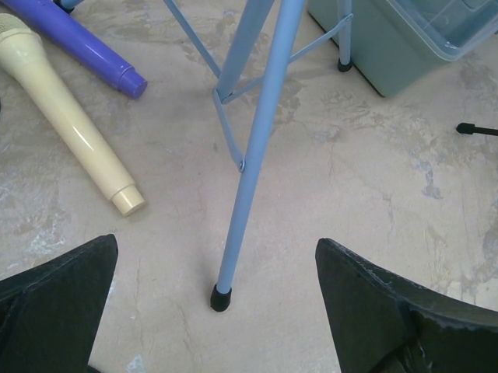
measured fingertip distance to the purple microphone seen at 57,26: 0.334 metres
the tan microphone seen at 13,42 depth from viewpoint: 0.317 metres
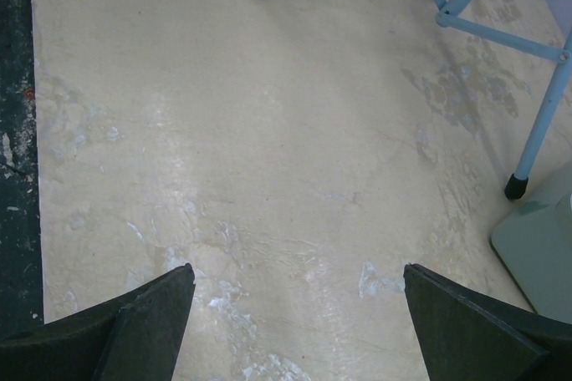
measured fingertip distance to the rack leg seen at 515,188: 0.347 metres
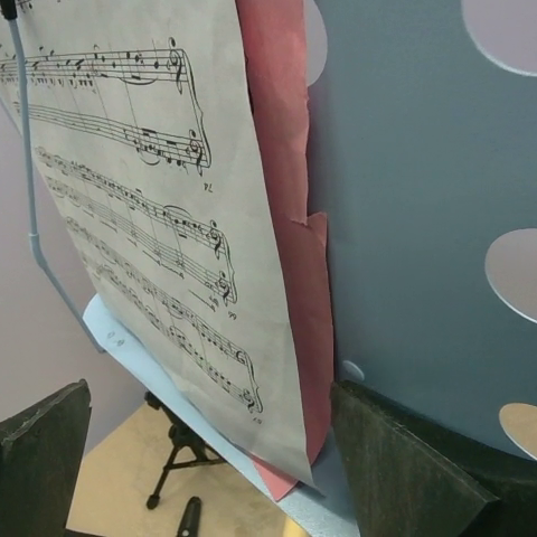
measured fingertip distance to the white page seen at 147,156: 0.073 metres
